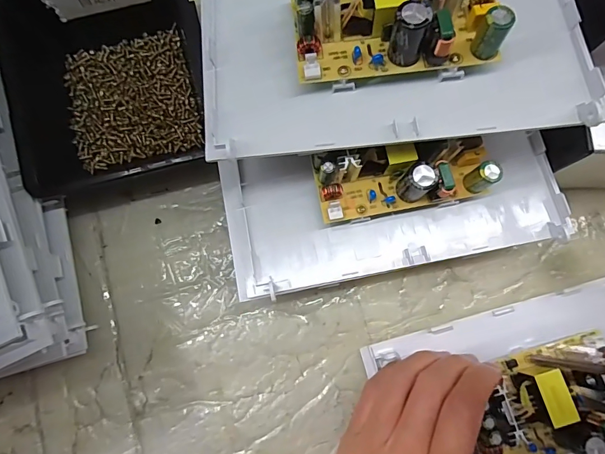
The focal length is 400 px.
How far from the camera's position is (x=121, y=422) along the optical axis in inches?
10.25

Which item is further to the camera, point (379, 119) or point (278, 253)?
point (278, 253)

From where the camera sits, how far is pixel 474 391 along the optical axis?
0.21m

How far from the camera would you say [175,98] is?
281mm

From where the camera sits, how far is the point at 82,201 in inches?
10.92

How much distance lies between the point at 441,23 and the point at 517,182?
123 millimetres

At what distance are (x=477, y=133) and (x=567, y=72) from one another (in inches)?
2.34

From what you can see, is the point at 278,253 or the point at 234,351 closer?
the point at 278,253

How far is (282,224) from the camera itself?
23.7 cm

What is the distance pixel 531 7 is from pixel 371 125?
113mm

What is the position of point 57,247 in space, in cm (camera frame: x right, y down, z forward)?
(-15.3, 1.2, 25.0)

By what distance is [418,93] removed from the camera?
0.20 m

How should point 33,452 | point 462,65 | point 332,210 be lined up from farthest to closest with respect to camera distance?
point 33,452 → point 332,210 → point 462,65

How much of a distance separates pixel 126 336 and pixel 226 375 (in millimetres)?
72

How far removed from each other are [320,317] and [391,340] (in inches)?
1.97

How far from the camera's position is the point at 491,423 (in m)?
0.23

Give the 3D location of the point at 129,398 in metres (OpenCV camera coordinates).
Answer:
(-0.110, 0.109, 0.262)

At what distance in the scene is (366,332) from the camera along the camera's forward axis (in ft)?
0.89

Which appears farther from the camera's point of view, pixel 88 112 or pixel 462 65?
pixel 88 112

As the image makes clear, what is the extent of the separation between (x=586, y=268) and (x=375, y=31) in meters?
0.23

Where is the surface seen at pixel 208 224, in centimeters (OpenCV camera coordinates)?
(-6.7, -0.2, 28.2)

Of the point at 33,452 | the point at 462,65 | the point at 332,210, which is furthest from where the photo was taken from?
the point at 33,452

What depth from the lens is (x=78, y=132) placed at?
27.8 cm
